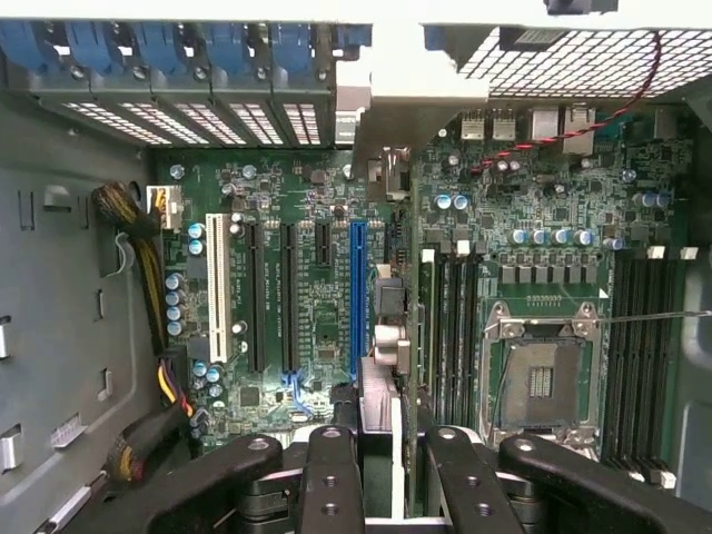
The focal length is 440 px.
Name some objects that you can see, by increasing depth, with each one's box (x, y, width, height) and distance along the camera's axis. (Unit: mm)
- blue plastic clip: [424, 26, 21, 25]; 132 mm
- blue plastic clip: [0, 20, 61, 55]; 132 mm
- blue plastic clip: [131, 22, 57, 54]; 133 mm
- blue plastic clip: [66, 21, 59, 55]; 133 mm
- blue plastic clip: [202, 23, 43, 53]; 133 mm
- blue plastic clip: [270, 24, 42, 51]; 136 mm
- blue plastic clip: [335, 24, 37, 25]; 139 mm
- white expansion slot: [206, 214, 25, 149]; 247 mm
- black expansion slot: [315, 221, 17, 46]; 253 mm
- black memory slot: [245, 222, 21, 151]; 256 mm
- black memory slot: [280, 224, 19, 148]; 257 mm
- blue expansion slot: [349, 221, 18, 158]; 259 mm
- black memory slot: [432, 254, 16, 170]; 259 mm
- green motherboard: [157, 122, 535, 327]; 262 mm
- black memory slot: [461, 255, 18, 173]; 269 mm
- black memory slot: [444, 257, 18, 167]; 269 mm

